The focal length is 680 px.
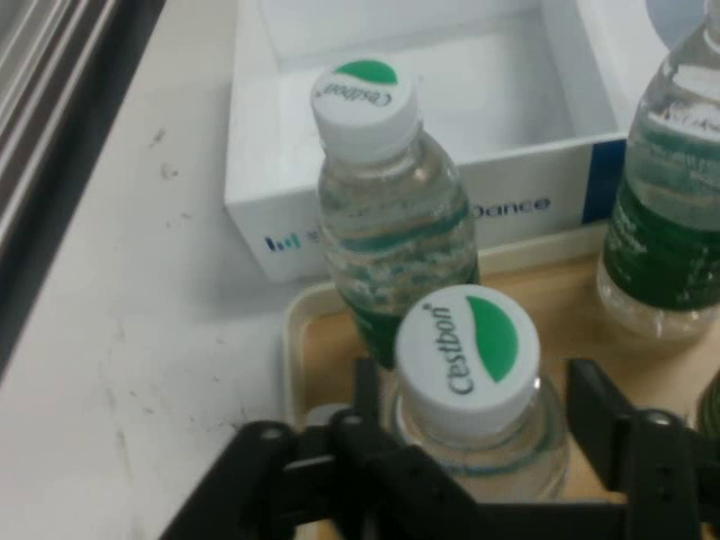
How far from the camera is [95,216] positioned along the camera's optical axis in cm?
46.2

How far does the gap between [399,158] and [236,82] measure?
7.86 inches

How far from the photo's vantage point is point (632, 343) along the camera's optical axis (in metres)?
0.335

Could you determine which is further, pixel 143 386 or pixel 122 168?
pixel 122 168

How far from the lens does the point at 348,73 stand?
208 mm

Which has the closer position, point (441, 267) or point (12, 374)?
point (441, 267)

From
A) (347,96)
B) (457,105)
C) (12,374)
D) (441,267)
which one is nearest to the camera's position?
(347,96)

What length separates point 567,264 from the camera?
1.201 feet

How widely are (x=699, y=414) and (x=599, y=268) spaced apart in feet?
0.262

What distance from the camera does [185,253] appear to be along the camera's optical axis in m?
0.428

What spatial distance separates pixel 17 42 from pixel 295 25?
358mm

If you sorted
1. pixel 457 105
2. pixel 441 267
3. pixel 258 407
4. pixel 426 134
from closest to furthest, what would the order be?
pixel 426 134 → pixel 441 267 → pixel 258 407 → pixel 457 105

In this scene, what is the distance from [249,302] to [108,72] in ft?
1.740

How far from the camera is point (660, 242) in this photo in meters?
0.268

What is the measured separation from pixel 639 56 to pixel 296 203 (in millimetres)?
182

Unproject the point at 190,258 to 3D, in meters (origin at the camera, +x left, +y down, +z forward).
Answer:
(0.106, -0.007, 0.425)

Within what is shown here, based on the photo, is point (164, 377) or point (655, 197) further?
point (164, 377)

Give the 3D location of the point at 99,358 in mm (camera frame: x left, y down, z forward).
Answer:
(152, 52, 398)

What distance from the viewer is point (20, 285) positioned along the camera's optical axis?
0.624 metres

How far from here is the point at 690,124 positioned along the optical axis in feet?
0.744

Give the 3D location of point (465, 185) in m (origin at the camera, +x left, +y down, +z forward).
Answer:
(-0.051, -0.041, 0.334)

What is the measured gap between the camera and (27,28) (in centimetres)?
68.7

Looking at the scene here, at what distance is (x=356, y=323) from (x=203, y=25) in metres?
0.362
